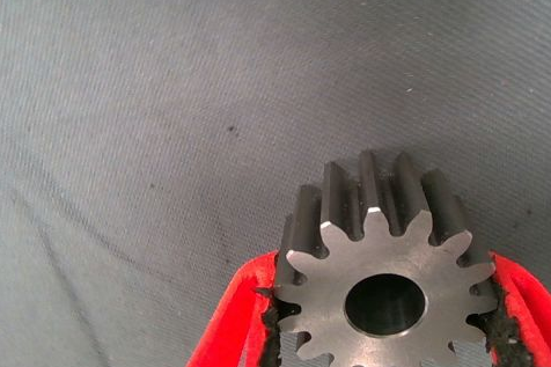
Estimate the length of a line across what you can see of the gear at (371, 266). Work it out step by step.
Actual size ≈ 4.1 cm
Edges: (324, 177), (421, 360)
Size in the image = √((421 - 324)² + (360 - 177)²) = 207 px
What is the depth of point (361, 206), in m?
0.08
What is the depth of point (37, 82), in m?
0.09
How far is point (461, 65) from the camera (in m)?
0.09
